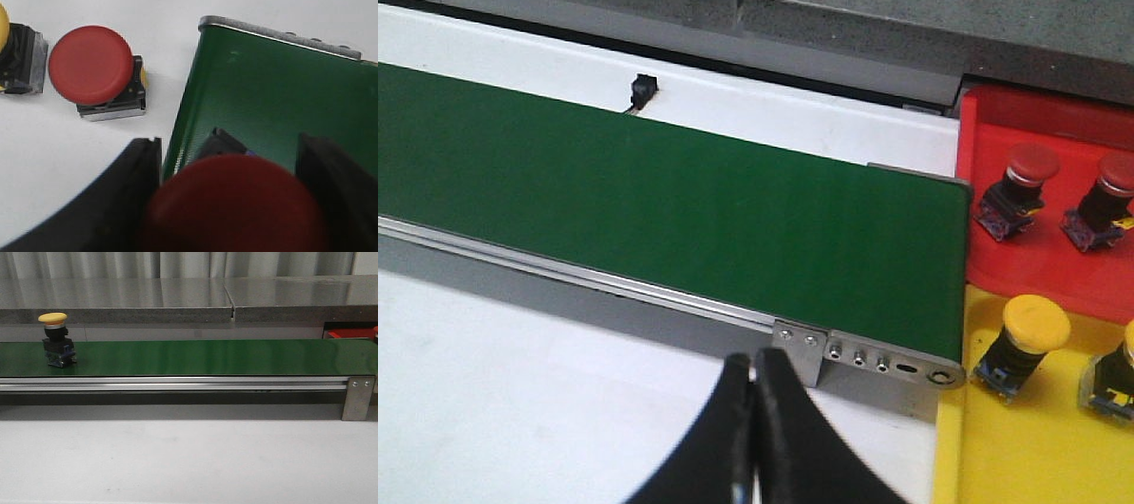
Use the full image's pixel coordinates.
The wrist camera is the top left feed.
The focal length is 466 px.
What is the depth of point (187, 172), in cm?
9.9
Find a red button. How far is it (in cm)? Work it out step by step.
Position in the image: (236, 230)
Opposite edges: (145, 232), (322, 232)
Size in the image = 322 - 145 = 177 px
Actual size ≈ 3.6 cm
Distance from the camera = focal length * actual size / size in the image = 466 * 3.6 / 177 = 9.5 cm
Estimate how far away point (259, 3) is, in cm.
31.3
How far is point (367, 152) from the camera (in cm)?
21.8
